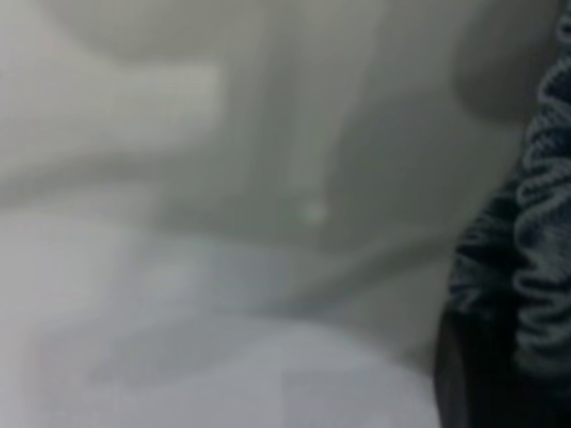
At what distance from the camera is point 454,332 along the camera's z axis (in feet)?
0.341

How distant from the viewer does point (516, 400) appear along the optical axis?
91mm

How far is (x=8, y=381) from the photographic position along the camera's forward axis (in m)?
0.100

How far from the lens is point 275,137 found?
9.8cm

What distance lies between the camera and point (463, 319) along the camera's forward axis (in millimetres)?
103
